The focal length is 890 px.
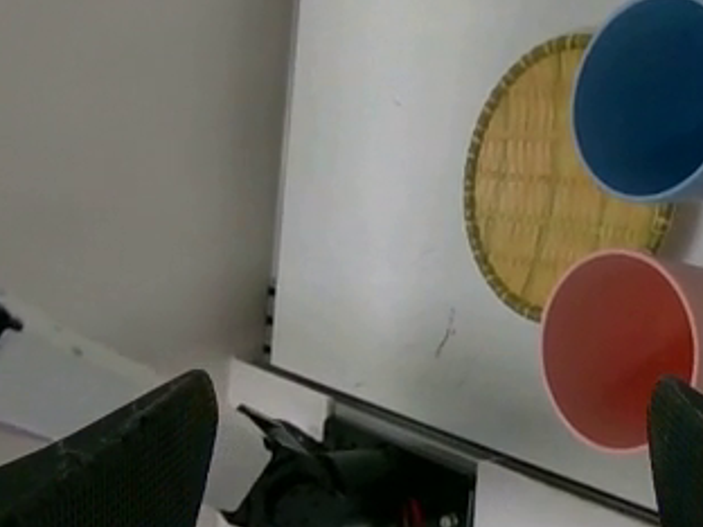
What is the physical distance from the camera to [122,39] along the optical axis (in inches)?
33.44

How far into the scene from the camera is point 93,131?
84.4 cm

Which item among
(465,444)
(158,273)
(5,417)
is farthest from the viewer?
(158,273)

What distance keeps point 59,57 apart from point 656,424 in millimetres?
781

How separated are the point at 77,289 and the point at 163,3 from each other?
0.28 metres

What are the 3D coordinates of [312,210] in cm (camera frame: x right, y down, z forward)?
(-3.4, -4.8, 82.5)

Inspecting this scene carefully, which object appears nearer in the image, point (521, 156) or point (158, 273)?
point (521, 156)

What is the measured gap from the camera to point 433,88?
0.68 meters

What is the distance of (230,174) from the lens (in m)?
0.92

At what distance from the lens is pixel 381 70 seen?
73.7cm

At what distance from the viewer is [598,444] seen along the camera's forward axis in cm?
36.4

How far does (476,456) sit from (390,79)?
311 mm

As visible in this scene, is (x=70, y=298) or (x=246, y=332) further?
(x=246, y=332)

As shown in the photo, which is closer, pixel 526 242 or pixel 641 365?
pixel 641 365

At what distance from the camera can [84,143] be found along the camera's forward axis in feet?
2.76

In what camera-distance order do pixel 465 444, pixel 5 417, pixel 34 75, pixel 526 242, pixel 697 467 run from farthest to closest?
pixel 34 75
pixel 465 444
pixel 526 242
pixel 5 417
pixel 697 467

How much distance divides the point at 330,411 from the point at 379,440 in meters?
0.08

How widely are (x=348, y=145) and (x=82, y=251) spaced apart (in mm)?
270

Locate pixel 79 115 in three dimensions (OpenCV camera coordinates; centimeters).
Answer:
(-24.3, -13.3, 83.7)

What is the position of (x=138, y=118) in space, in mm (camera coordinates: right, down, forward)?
(-197, -136, 863)

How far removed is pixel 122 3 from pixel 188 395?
77.5 centimetres

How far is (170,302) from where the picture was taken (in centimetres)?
89.6

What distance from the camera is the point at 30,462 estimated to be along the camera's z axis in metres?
0.11
